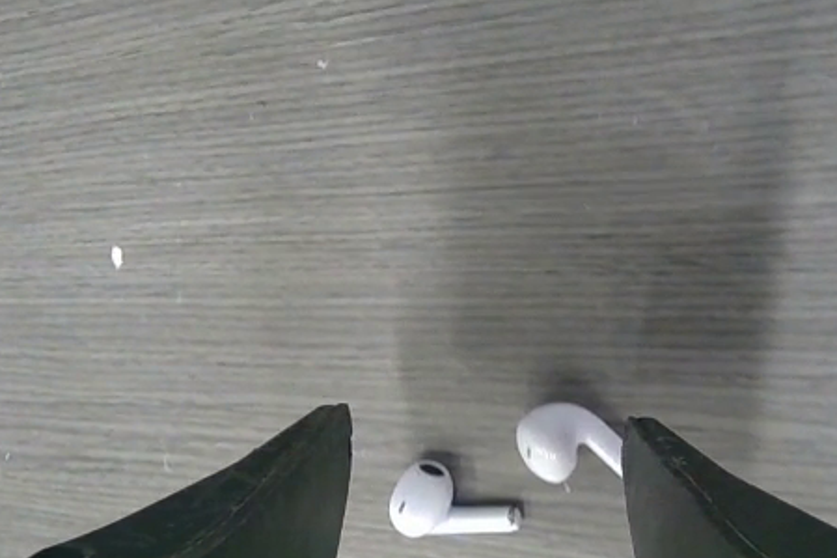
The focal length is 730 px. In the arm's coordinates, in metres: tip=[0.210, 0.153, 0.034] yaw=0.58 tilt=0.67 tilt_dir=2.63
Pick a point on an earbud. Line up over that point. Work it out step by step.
Earbud: pixel (550, 435)
Spot straight below the gripper: (516, 402)
Gap right in the image ≈ 0.011 m
Gap up in the image ≈ -0.004 m
Image right, in the arm's axes = (cos(yaw), sin(yaw)) = (cos(0.58), sin(0.58)) = (0.836, 0.548)
Image up, in the arm's axes = (-sin(yaw), cos(yaw)) = (-0.548, 0.836)
Move = gap right · image right + gap up · image up = 0.011 · (0.836, 0.548) + (-0.004) · (-0.548, 0.836) = (0.011, 0.003) m
New position = tip + move = (0.210, 0.153) + (0.011, 0.003) = (0.221, 0.156) m
Distance to move = √(0.011² + 0.003²) = 0.011 m
Lined up before moving (within 0.02 m)? 0.011 < 0.02, so yes
